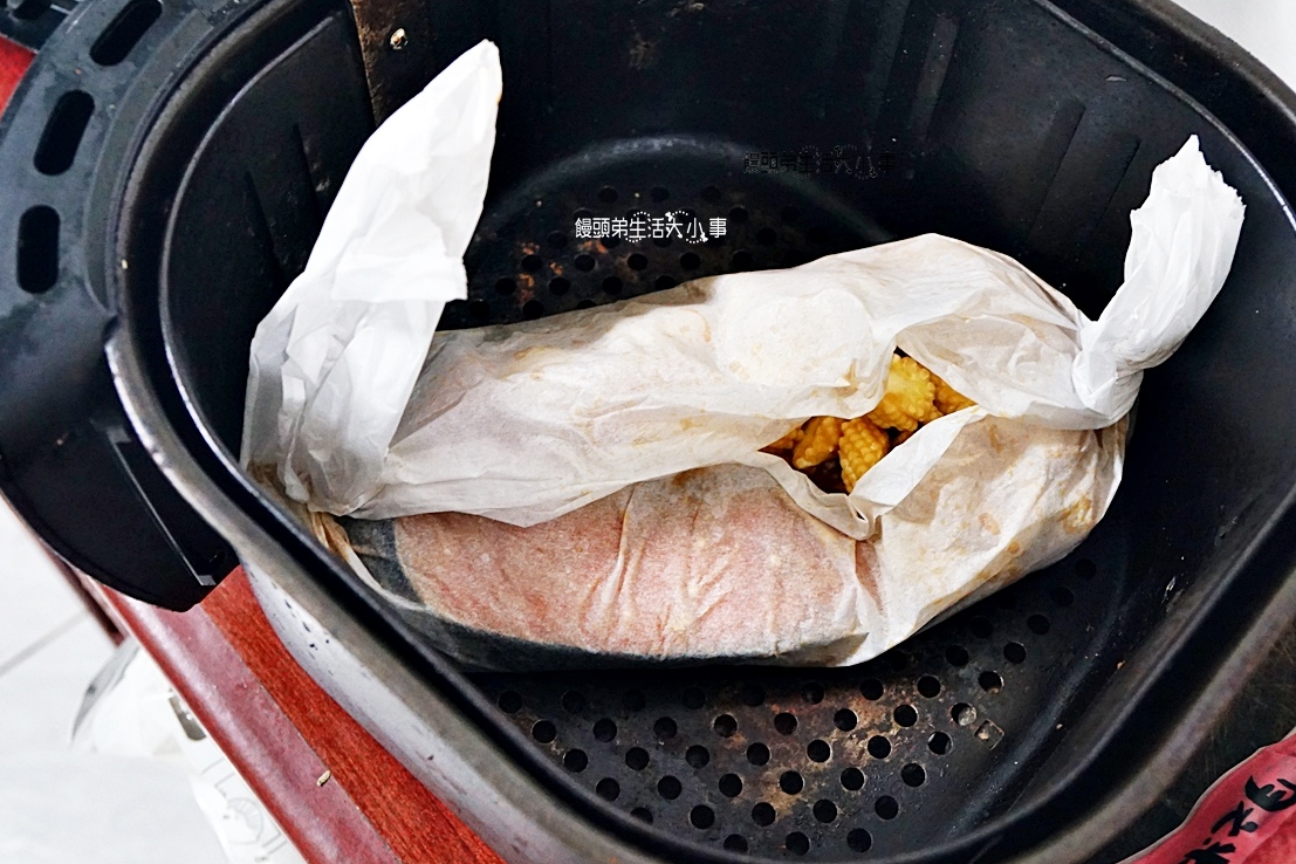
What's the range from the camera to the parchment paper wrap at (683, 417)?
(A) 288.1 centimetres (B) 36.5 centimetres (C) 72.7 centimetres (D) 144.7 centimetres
(B) 36.5 centimetres
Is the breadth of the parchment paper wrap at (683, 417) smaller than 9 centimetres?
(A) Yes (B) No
(B) No
